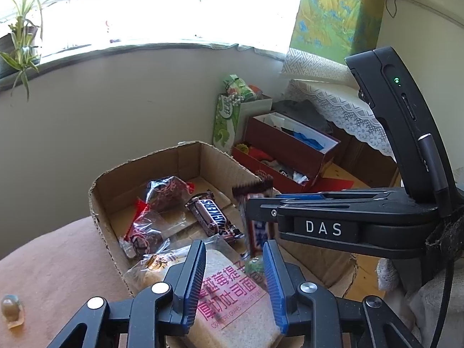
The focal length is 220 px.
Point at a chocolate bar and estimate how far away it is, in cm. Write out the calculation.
Pixel: (203, 206)
Edges: (202, 227), (223, 212)
Apparent span = √((223 − 202)² + (227 − 212)²) = 26 px
Real span ≈ 3.0 cm
Depth = focal length × real span ÷ apparent span = 220 × 3.0 ÷ 26 = 25.4 cm
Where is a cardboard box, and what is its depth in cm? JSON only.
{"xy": [198, 162], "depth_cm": 32.0}
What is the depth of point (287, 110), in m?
0.897
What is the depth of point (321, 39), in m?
0.916
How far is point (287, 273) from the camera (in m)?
0.089
